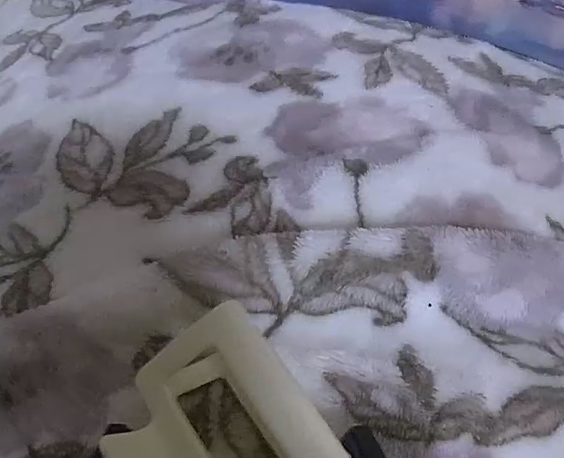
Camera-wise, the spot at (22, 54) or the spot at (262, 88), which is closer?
The closer one is the spot at (262, 88).
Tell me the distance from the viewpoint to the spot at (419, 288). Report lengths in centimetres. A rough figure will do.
It's roughly 14 centimetres from the lens.
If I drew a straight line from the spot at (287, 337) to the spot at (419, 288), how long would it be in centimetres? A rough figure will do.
I'd say 4 centimetres.
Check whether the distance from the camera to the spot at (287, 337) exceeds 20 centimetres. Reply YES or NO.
NO
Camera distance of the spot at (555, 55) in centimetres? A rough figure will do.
It's 23 centimetres away.
